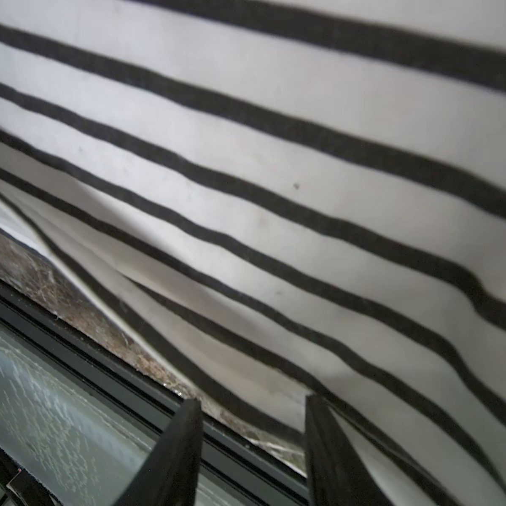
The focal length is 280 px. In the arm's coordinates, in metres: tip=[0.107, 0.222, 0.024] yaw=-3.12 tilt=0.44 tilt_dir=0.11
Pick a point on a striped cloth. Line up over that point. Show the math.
Striped cloth: at (344, 195)
Spot straight below the gripper: (273, 373)
Offset right in the image ≈ 0.016 m
Offset up in the image ≈ 0.068 m
Image right, in the arm's axes = (cos(yaw), sin(yaw)) = (cos(-3.12), sin(-3.12)) = (-1.000, -0.022)
Image up, in the arm's axes = (-sin(yaw), cos(yaw)) = (0.022, -1.000)
Move = offset right × image right + offset up × image up = 0.016 × (-1.000, -0.022) + 0.068 × (0.022, -1.000) = (-0.015, -0.068) m
Target = tip + move = (0.107, 0.222) + (-0.015, -0.068) = (0.092, 0.154) m
Distance to move = √((-0.015)² + (-0.068)²) = 0.070 m
Lined up to begin with (within 0.02 m)? 0.070 ≥ 0.02, so no
